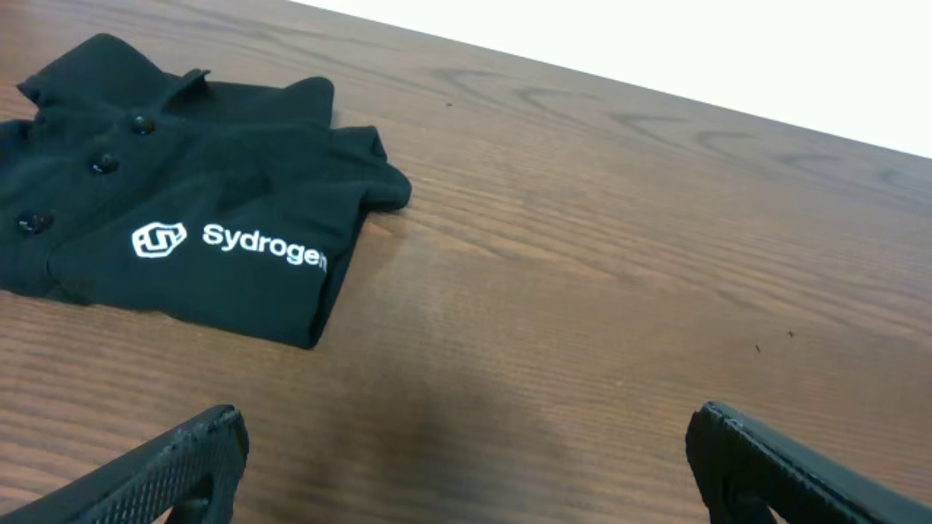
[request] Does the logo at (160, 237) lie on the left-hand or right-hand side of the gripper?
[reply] Left
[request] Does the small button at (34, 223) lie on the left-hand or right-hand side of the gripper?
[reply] Left
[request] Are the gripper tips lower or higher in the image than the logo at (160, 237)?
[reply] Lower
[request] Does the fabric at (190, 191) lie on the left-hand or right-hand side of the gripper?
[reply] Left
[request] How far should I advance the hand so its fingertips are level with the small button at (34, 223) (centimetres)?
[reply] 12.6 cm
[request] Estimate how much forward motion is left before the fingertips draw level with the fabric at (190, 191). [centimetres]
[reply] 16.5 cm
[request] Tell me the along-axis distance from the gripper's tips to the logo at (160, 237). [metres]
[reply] 0.133 m
